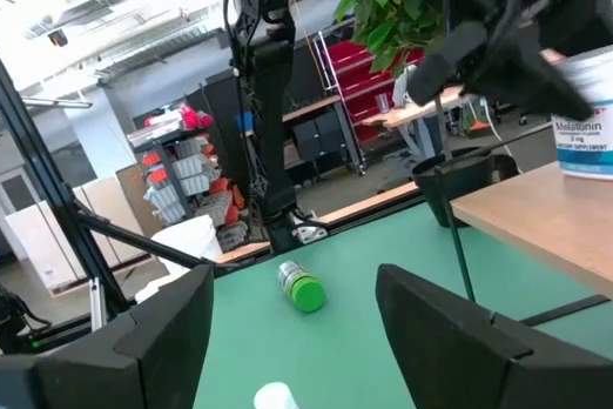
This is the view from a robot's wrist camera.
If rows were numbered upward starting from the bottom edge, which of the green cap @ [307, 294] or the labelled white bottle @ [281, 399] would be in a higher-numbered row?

The green cap.

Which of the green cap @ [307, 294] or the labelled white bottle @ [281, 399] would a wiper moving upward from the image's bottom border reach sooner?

The labelled white bottle.

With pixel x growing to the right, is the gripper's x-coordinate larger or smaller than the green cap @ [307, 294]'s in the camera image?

Smaller.

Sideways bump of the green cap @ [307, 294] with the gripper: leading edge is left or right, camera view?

Right.

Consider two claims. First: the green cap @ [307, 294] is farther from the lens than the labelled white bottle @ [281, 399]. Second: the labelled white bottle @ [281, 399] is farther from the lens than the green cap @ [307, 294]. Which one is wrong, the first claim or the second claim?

The second claim.

